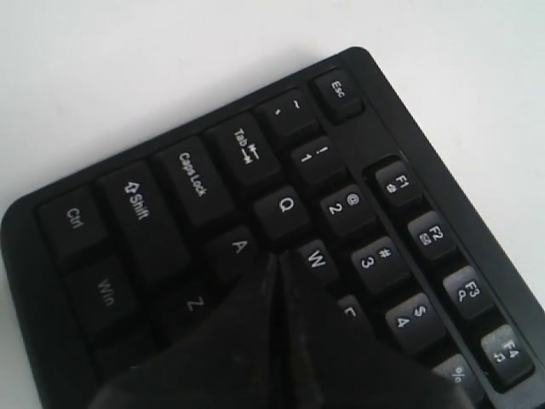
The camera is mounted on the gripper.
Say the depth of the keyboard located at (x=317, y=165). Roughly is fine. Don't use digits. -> fourteen centimetres
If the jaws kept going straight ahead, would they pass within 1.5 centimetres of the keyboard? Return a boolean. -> false
